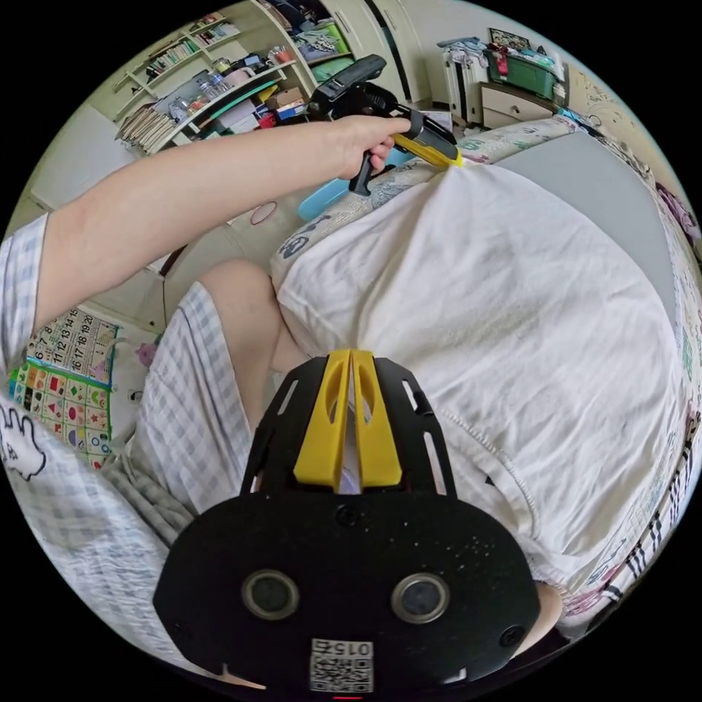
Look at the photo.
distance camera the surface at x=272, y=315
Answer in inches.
13.6in
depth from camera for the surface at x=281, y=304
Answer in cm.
34.9cm
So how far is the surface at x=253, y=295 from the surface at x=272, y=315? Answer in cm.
4.7cm
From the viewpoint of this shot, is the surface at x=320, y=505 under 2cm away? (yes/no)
no
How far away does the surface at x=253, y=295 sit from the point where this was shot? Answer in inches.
12.8in
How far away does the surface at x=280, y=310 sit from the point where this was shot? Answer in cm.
36.1cm
